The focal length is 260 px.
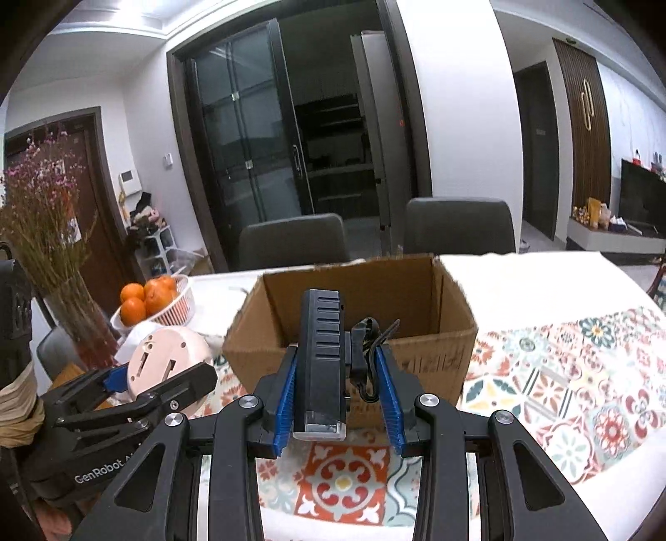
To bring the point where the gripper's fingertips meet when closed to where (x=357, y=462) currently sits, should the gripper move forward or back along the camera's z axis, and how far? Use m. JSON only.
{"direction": "forward", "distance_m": 0.109}

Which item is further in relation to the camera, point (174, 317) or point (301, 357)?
point (174, 317)

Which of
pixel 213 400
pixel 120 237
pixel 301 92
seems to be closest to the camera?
pixel 213 400

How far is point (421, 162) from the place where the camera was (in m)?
1.22

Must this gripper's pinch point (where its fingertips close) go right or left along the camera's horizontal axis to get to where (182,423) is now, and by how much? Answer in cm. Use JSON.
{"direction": "left", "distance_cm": 5.0}

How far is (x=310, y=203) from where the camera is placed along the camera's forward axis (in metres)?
1.55

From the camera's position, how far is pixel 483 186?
1.21 meters

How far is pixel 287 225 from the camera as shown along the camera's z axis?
30.45 inches

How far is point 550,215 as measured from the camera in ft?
7.05

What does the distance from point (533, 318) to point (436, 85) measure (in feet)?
4.19

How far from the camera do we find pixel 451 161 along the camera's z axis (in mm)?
1179

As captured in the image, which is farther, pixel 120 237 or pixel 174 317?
pixel 120 237

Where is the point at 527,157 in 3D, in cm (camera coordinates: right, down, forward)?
(254.5, -172.8, 238.7)

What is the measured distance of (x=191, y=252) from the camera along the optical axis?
166.2cm

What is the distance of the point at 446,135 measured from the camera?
1.11 metres

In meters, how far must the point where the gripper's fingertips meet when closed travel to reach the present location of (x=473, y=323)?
0.13

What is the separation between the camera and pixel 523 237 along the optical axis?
232.2 cm

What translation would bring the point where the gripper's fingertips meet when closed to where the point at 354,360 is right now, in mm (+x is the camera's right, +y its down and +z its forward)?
(7, -4, -20)

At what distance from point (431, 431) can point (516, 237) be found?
5.621ft

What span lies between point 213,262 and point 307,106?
248.1cm

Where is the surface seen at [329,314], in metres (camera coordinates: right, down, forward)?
(-0.004, 0.013, 0.115)

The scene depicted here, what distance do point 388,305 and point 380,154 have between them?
1.42 meters

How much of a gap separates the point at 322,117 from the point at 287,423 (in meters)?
3.58

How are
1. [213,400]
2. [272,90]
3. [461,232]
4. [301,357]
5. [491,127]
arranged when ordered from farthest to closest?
[272,90]
[491,127]
[461,232]
[213,400]
[301,357]

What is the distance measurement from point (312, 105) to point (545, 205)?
321.7 centimetres

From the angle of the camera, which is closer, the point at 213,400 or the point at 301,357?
the point at 301,357

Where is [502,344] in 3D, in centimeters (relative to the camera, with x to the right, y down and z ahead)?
(26.5, 9.3, 34.2)
